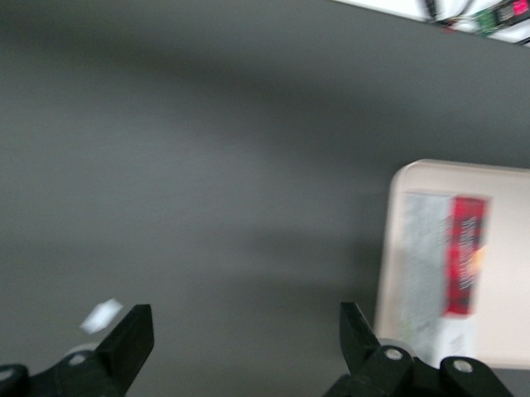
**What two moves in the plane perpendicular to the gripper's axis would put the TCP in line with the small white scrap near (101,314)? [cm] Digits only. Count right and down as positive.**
(-19, 12)

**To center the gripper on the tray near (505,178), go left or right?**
right

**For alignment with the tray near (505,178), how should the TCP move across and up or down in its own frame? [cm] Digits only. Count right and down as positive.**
(33, -4)

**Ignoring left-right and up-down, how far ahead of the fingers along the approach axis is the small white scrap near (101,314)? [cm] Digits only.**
21

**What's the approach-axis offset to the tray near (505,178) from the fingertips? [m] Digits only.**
0.27

